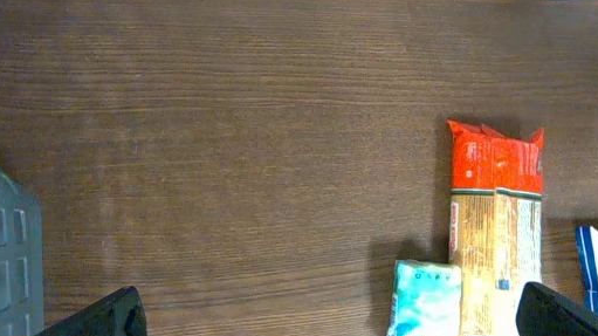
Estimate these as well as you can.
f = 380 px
> Tell me the distance between the camera and the orange pasta pack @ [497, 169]. In millimetres, please.
332 mm.
> In this wrist-cam shot, is the orange pasta pack on the left or the right side of the fingers?
Right.
